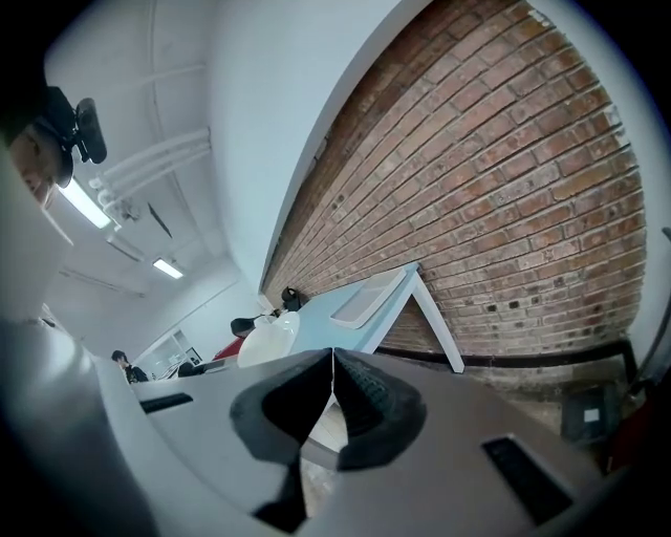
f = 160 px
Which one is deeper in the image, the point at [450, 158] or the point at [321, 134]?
point at [321, 134]

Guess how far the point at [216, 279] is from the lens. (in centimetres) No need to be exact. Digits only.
357

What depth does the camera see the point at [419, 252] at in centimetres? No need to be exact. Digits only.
62

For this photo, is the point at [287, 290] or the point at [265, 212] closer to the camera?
point at [265, 212]

